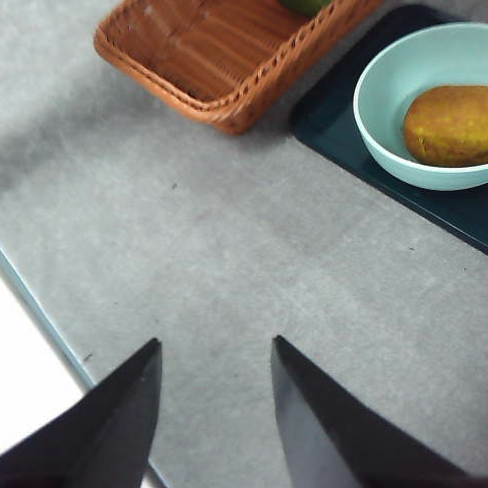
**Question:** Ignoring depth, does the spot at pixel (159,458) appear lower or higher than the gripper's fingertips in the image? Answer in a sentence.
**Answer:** In the image, the spot at pixel (159,458) appears lower than the gripper's fingertips.

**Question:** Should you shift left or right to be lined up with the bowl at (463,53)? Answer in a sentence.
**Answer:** To grasp the bowl at (463,53), the jaws have to slide right.

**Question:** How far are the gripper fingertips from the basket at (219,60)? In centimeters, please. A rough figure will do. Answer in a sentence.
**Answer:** The basket at (219,60) is located 38 cm from the end effector's fingertips.

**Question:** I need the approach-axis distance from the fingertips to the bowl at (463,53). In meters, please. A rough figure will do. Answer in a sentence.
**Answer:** In the gripper's forward direction, the gap from the tips to the bowl at (463,53) measures 0.24 m.

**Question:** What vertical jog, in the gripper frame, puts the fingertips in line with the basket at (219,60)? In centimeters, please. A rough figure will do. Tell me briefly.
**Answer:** You'd move 8 cm up.

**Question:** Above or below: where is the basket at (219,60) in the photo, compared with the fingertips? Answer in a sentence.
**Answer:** The basket at (219,60) appears above the fingertips in the photo.

